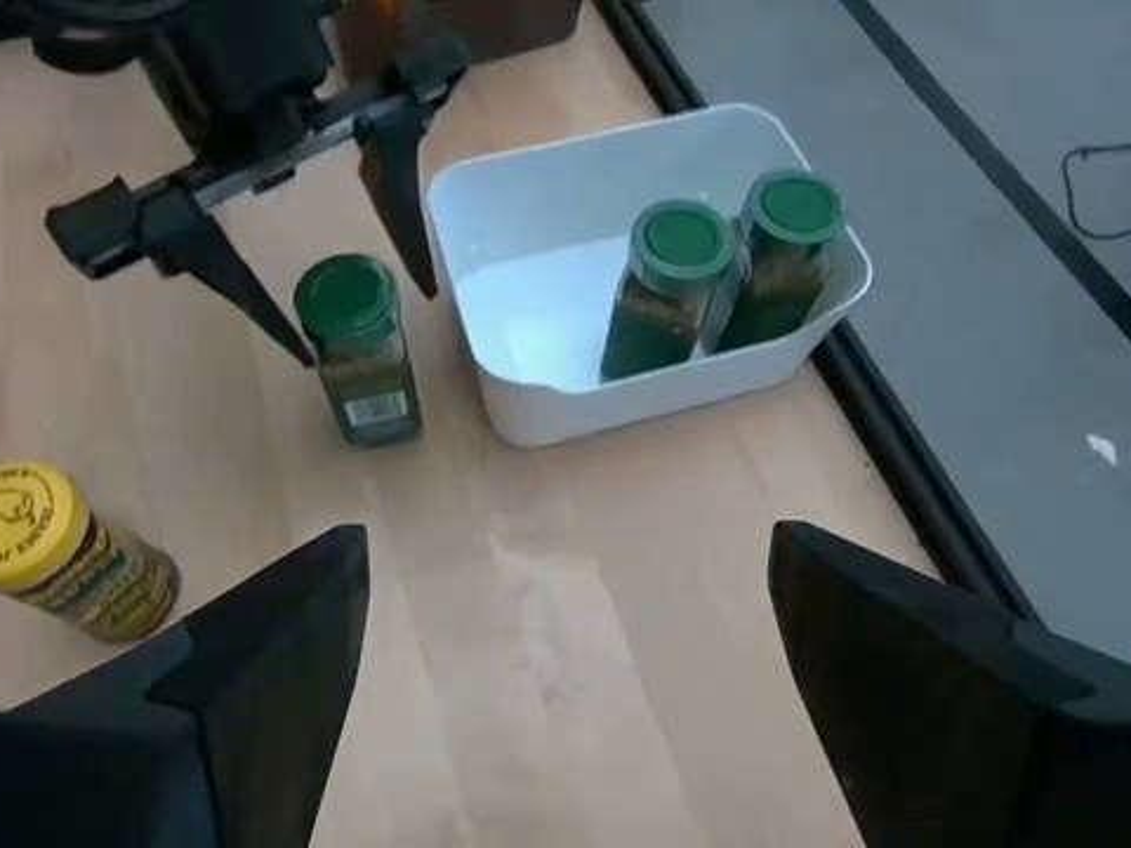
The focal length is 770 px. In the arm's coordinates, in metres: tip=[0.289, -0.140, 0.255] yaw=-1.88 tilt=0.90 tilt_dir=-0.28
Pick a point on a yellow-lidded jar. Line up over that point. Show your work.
Yellow-lidded jar: at (31, 545)
Spot straight below the gripper: (536, 774)
Gap right in the image ≈ -0.183 m
Gap up in the image ≈ 0.063 m
Image right, in the arm's axes = (cos(yaw), sin(yaw)) = (cos(-1.88), sin(-1.88)) = (-0.304, -0.953)
Image up, in the arm's axes = (-sin(yaw), cos(yaw)) = (0.953, -0.304)
Move = gap right · image right + gap up · image up = -0.183 · (-0.304, -0.953) + 0.063 · (0.953, -0.304) = (0.116, 0.155) m
New position = tip + move = (0.289, -0.140) + (0.116, 0.155) = (0.405, 0.015) m
Distance to move = √(0.116² + 0.155²) = 0.194 m
Already lined up (within 0.02 m)? 0.194 ≥ 0.02, so no
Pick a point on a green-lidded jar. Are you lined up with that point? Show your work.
Green-lidded jar: at (345, 290)
Spot straight below the gripper: (536, 774)
Gap right in the image ≈ -0.078 m
Gap up in the image ≈ 0.176 m
Image right, in the arm's axes = (cos(yaw), sin(yaw)) = (cos(-1.88), sin(-1.88)) = (-0.304, -0.953)
Image up, in the arm's axes = (-sin(yaw), cos(yaw)) = (0.953, -0.304)
Move = gap right · image right + gap up · image up = -0.078 · (-0.304, -0.953) + 0.176 · (0.953, -0.304) = (0.191, 0.021) m
New position = tip + move = (0.289, -0.140) + (0.191, 0.021) = (0.480, -0.119) m
Distance to move = √(0.191² + 0.021²) = 0.192 m
Lined up (within 0.02 m)? 0.192 ≥ 0.02, so no
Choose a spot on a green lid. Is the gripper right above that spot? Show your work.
Green lid: at (790, 201)
Spot straight below the gripper: (536, 774)
Gap right in the image ≈ 0.118 m
Gap up in the image ≈ 0.220 m
Image right, in the arm's axes = (cos(yaw), sin(yaw)) = (cos(-1.88), sin(-1.88)) = (-0.304, -0.953)
Image up, in the arm's axes = (-sin(yaw), cos(yaw)) = (0.953, -0.304)
Move = gap right · image right + gap up · image up = 0.118 · (-0.304, -0.953) + 0.220 · (0.953, -0.304) = (0.174, -0.179) m
New position = tip + move = (0.289, -0.140) + (0.174, -0.179) = (0.463, -0.319) m
Distance to move = √(0.174² + (-0.179)²) = 0.250 m
Lined up (within 0.02 m)? 0.250 ≥ 0.02, so no
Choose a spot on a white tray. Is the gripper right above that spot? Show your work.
White tray: at (533, 208)
Spot straight below the gripper: (536, 774)
Gap right in the image ≈ 0.005 m
Gap up in the image ≈ 0.287 m
Image right, in the arm's axes = (cos(yaw), sin(yaw)) = (cos(-1.88), sin(-1.88)) = (-0.304, -0.953)
Image up, in the arm's axes = (-sin(yaw), cos(yaw)) = (0.953, -0.304)
Move = gap right · image right + gap up · image up = 0.005 · (-0.304, -0.953) + 0.287 · (0.953, -0.304) = (0.272, -0.092) m
New position = tip + move = (0.289, -0.140) + (0.272, -0.092) = (0.561, -0.232) m
Distance to move = √(0.272² + (-0.092)²) = 0.287 m
Lined up (within 0.02 m)? 0.287 ≥ 0.02, so no
